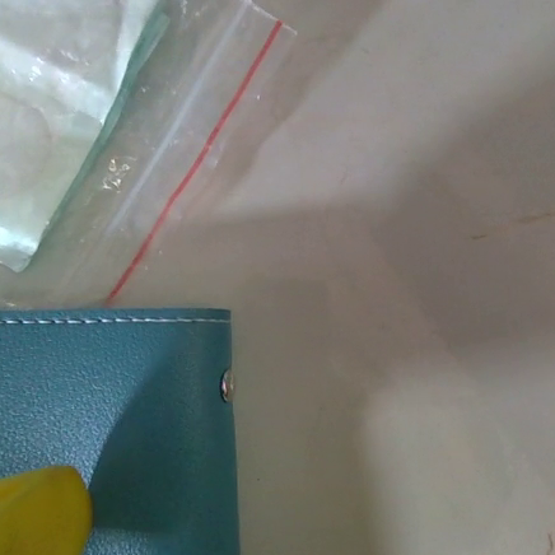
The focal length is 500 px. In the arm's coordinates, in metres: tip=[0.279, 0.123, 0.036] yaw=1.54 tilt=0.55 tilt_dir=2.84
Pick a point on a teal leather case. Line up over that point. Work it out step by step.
Teal leather case: at (70, 446)
Where the gripper would land: (320, 465)
Offset right in the picture ≈ -0.051 m
Offset up in the picture ≈ 0.008 m
Picture right, in the arm's axes = (cos(yaw), sin(yaw)) = (cos(1.54), sin(1.54)) = (0.031, 1.000)
Picture up, in the arm's axes = (-sin(yaw), cos(yaw)) = (-1.000, 0.031)
Move = offset right * picture right + offset up * picture up = -0.051 * (0.031, 1.000) + 0.008 * (-1.000, 0.031) = (-0.010, -0.051) m
Target = tip + move = (0.279, 0.123) + (-0.010, -0.051) = (0.269, 0.072) m
Distance to move = sqrt((-0.010)^2 + (-0.051)^2) = 0.052 m
Lined up before moving (within 0.02 m)? 0.052 >= 0.02, so no
